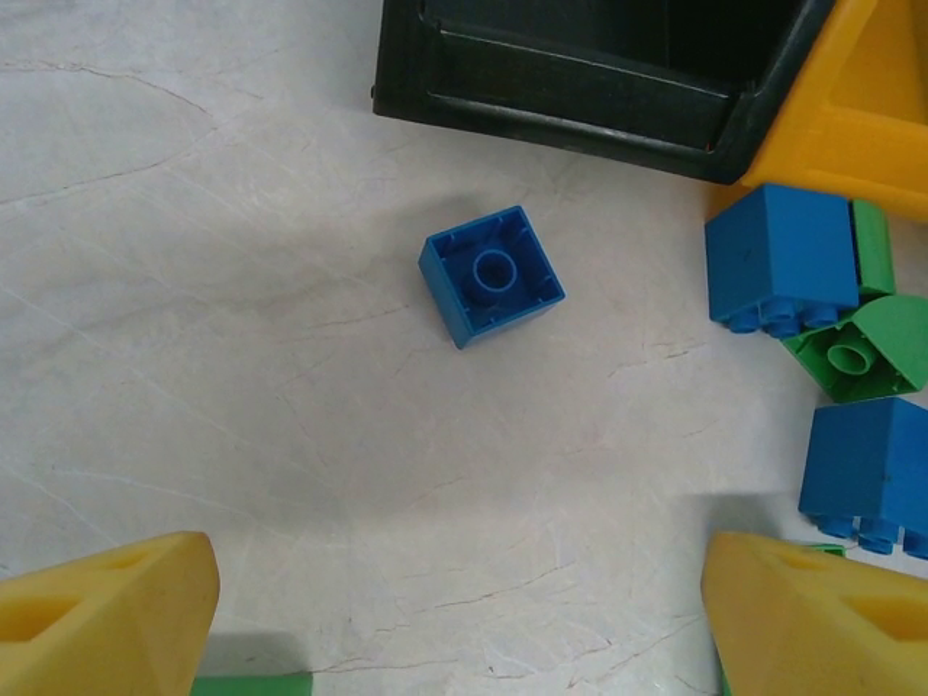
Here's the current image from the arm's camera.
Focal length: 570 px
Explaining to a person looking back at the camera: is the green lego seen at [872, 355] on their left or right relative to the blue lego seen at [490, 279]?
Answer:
left
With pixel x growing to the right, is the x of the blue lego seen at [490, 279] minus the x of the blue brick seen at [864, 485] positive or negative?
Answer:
negative
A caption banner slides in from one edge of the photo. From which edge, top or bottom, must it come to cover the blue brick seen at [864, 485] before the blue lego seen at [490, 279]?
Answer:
bottom
